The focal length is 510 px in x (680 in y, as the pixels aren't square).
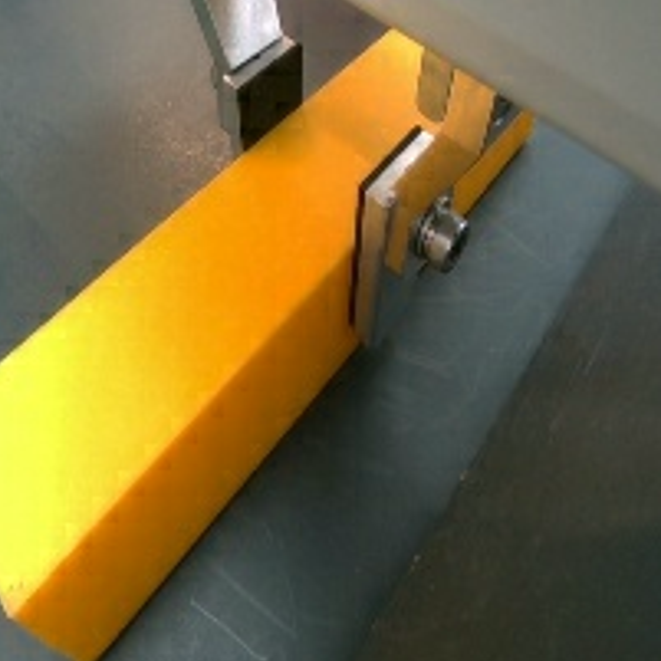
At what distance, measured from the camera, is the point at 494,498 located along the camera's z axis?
11.9 centimetres

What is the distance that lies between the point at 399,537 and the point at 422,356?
0.142 feet

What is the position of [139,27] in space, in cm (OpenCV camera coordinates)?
(-8.1, -9.6, 21.5)

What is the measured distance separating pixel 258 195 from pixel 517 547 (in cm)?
8.2

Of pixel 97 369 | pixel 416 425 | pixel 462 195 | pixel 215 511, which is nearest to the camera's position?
pixel 97 369

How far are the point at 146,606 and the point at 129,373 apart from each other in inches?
1.86

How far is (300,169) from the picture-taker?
12.7 centimetres

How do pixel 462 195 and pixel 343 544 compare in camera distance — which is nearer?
pixel 343 544

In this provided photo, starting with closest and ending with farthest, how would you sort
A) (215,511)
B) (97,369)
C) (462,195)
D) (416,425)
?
(97,369) → (215,511) → (416,425) → (462,195)

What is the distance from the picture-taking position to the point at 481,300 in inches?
6.61

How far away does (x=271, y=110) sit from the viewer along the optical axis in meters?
0.141

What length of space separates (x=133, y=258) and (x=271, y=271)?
0.031 metres

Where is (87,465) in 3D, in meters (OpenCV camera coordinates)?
(-0.044, 0.018, 0.088)

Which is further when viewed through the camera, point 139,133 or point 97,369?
point 139,133

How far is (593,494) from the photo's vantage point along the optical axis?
0.105 metres

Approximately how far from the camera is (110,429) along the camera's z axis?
0.092 m

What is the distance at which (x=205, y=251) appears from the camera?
11.3cm

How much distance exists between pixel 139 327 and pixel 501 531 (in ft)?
0.272

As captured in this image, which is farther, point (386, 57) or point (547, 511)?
point (386, 57)

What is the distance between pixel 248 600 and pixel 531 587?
0.206ft

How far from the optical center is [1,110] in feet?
0.610

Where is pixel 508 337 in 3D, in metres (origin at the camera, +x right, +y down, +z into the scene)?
(0.055, 0.002, 0.162)

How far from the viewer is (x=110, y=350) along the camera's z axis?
0.100m
